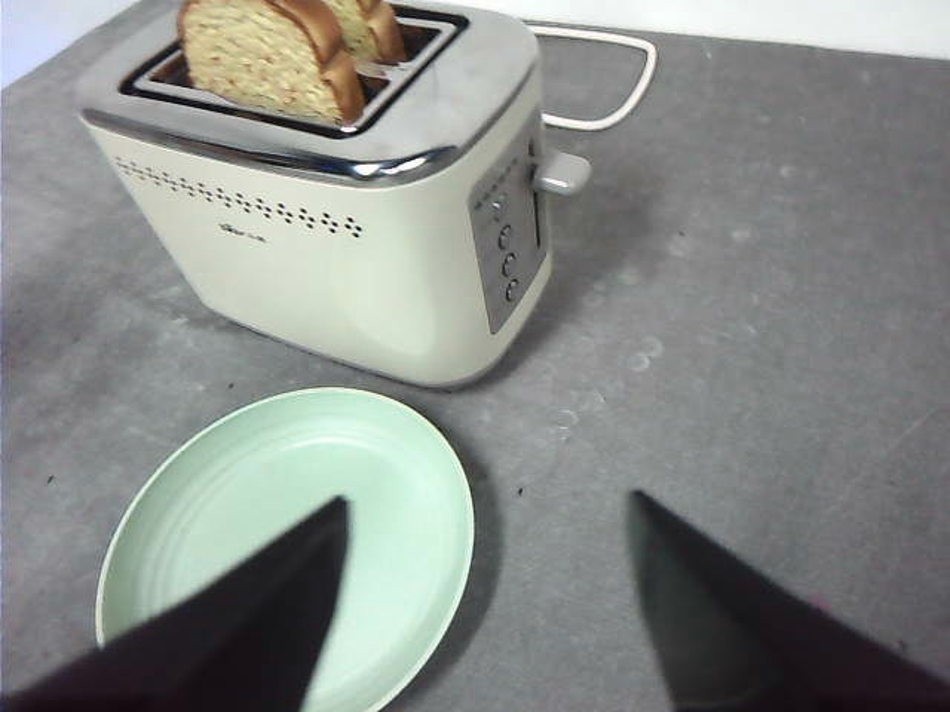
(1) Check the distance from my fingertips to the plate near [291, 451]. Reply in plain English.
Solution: It's 31.4 centimetres.
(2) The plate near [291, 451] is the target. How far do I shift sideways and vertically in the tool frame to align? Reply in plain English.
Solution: Go 12.0 centimetres left and 13.3 centimetres down.
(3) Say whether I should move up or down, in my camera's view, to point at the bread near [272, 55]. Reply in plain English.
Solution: Needs to go up.
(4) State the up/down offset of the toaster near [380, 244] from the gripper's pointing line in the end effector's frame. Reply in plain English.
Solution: Around 0.5 centimetres up, I think.
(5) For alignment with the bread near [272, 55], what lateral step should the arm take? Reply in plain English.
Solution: Roughly 10.5 centimetres left.
